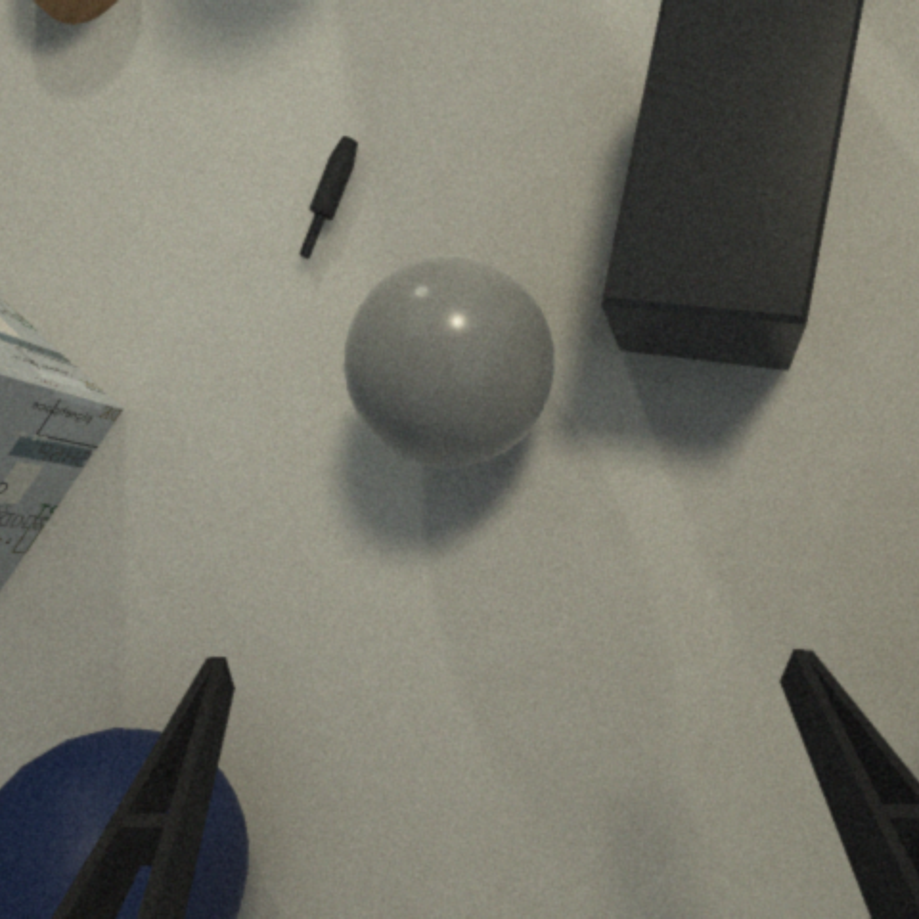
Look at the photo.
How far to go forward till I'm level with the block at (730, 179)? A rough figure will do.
8 cm
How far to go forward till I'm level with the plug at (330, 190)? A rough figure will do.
15 cm
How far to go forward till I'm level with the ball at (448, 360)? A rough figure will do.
6 cm
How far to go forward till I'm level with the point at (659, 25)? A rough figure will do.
12 cm
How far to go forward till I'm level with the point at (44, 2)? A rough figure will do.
24 cm
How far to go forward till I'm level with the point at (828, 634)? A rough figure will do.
4 cm
